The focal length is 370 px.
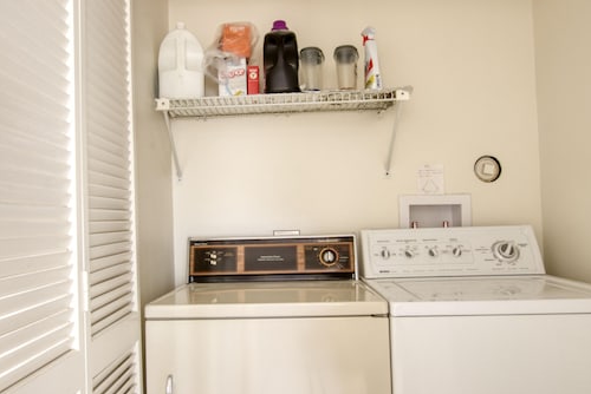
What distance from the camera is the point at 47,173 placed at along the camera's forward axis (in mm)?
755

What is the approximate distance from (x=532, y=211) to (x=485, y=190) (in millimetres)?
258

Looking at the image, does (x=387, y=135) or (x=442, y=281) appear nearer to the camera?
(x=442, y=281)

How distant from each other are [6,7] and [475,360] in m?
1.50

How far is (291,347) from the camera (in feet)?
4.03

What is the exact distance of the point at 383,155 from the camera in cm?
198

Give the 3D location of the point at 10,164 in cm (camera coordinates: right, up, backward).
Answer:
(-53, 6, -64)

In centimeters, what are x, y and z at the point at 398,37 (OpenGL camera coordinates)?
(53, 83, -201)

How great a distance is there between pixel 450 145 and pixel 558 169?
1.56ft

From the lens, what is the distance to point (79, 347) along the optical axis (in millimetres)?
847

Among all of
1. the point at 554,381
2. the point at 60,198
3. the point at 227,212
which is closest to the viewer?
the point at 60,198

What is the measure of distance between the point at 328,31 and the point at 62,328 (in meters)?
1.80

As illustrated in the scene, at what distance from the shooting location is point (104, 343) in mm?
977

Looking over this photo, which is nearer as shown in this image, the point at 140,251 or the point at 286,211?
the point at 140,251

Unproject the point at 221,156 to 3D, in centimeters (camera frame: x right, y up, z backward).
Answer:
(-39, 21, -193)

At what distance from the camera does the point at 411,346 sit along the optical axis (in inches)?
47.6

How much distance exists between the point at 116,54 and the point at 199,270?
1010mm

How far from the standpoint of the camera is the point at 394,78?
2.00 meters

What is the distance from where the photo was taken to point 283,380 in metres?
1.22

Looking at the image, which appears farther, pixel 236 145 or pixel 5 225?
pixel 236 145

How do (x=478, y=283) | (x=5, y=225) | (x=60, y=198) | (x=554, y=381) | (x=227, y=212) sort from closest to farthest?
(x=5, y=225) < (x=60, y=198) < (x=554, y=381) < (x=478, y=283) < (x=227, y=212)

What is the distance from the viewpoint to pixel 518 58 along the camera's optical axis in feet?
6.68

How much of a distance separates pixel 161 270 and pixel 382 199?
1.15 m
